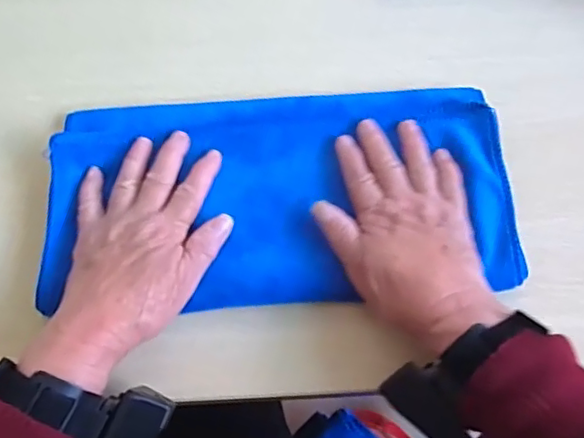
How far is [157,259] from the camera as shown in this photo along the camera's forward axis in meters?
0.377

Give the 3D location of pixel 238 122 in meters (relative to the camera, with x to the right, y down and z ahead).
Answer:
(-0.042, -0.076, 0.455)

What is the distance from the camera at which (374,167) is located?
0.413 meters

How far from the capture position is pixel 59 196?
16.84 inches

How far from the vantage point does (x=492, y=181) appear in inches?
16.22

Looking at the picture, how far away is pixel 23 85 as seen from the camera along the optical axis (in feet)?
1.740

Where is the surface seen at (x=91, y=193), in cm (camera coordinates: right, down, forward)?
(-14.6, -1.9, 42.7)

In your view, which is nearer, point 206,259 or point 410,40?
point 206,259

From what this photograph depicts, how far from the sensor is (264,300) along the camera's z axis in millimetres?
391

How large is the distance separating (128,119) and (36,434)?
239mm

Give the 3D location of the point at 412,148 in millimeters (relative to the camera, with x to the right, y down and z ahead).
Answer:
(90, -53, 427)

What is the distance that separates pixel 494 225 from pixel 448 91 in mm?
124

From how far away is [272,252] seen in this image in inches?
16.07

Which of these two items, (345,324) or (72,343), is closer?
(72,343)

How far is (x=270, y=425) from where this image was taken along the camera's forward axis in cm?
57.3

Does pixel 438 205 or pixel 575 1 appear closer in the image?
pixel 438 205

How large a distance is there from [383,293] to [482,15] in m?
0.288

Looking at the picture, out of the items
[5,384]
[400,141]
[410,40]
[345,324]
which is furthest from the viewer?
[410,40]

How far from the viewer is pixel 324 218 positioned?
391 millimetres

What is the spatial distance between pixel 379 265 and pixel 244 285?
0.315 ft

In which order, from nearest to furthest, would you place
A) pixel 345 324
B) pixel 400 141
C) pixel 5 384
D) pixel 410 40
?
1. pixel 5 384
2. pixel 345 324
3. pixel 400 141
4. pixel 410 40

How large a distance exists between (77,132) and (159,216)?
0.369 feet

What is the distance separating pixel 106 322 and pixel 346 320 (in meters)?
0.154
